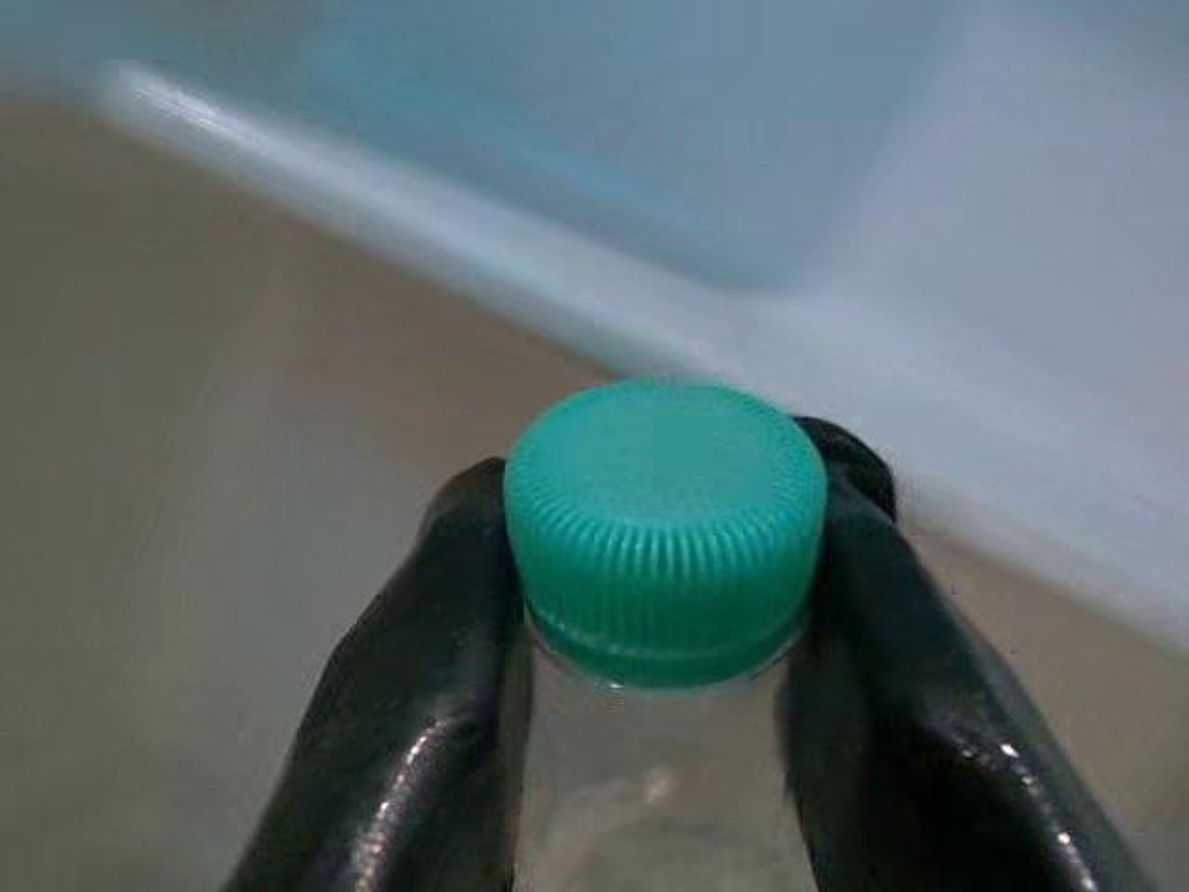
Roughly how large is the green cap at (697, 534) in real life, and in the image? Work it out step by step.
Actual size ≈ 2.8 cm
Endpoints: (509, 534), (820, 534)
Size in the image = 820 - 509 = 311 px
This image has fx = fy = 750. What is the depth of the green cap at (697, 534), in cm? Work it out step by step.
Depth = focal length * actual size / size in the image = 750 * 2.8 / 311 = 6.8 cm
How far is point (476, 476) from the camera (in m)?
0.079
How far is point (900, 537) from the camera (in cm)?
6.9
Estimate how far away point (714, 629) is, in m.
0.066
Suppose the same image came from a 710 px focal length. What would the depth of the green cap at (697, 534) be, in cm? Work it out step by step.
Depth = focal length * actual size / size in the image = 710 * 2.8 / 311 = 6.4 cm
